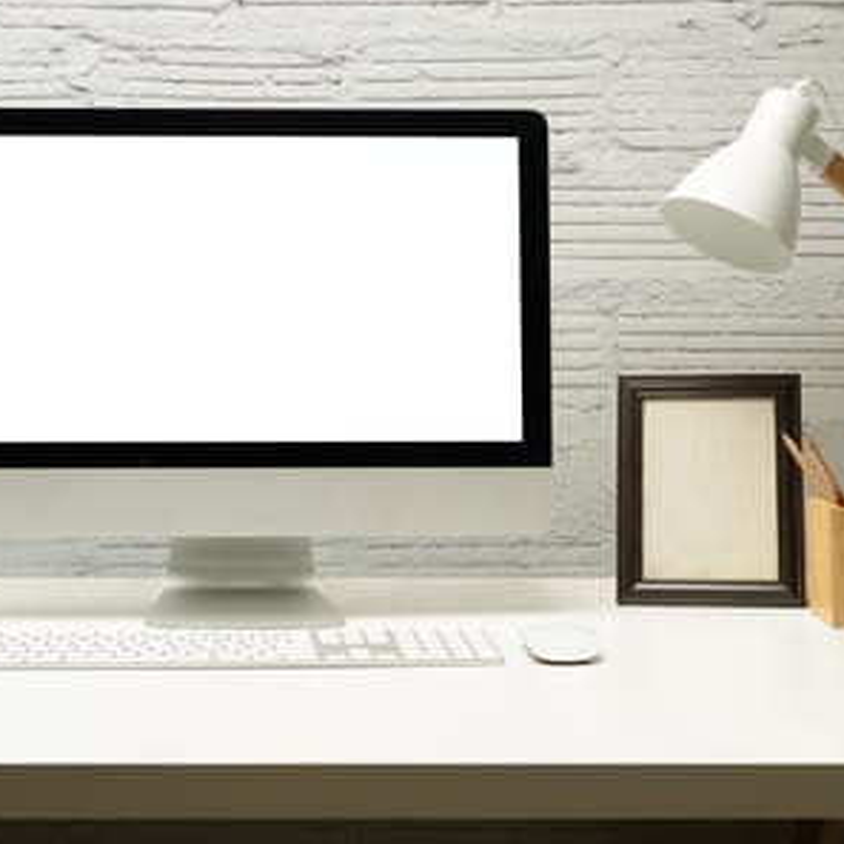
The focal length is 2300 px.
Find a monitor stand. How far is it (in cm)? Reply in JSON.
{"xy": [243, 585], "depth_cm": 199.6}
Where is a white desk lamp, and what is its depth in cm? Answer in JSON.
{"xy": [768, 235], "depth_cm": 192.1}
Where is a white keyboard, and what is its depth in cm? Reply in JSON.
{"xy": [235, 648], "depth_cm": 178.9}
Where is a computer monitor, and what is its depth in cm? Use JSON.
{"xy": [240, 337], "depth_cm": 194.3}
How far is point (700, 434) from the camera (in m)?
2.025
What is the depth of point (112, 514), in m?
1.926
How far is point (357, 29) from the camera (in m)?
2.189
